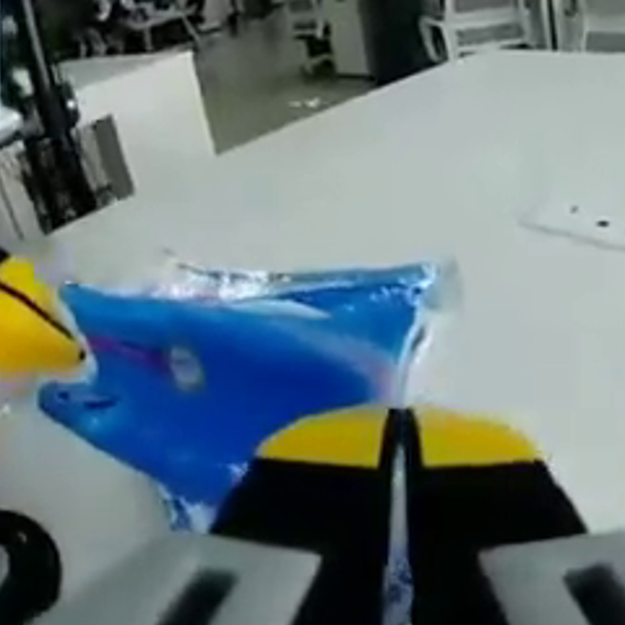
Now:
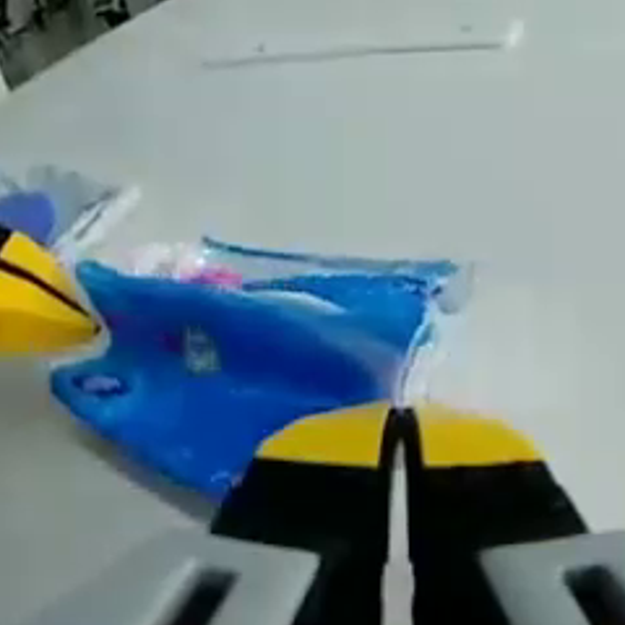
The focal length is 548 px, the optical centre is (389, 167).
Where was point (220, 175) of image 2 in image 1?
out of view
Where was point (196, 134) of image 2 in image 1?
[569, 366]
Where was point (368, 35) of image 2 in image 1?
out of view
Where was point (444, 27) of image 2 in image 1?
out of view
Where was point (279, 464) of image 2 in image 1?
on the gripper
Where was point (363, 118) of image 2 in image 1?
out of view
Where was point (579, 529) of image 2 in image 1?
on the gripper
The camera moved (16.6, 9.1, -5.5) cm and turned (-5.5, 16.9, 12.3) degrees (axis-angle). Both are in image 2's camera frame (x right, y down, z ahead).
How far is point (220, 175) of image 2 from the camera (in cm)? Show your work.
Match in image 1: out of view, so can't triangulate
Depth ~ 30.4 cm
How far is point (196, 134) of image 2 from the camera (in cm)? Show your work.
Match in image 1: (569, 366)
Lens distortion: too large to triangulate
Depth ~ 36.3 cm
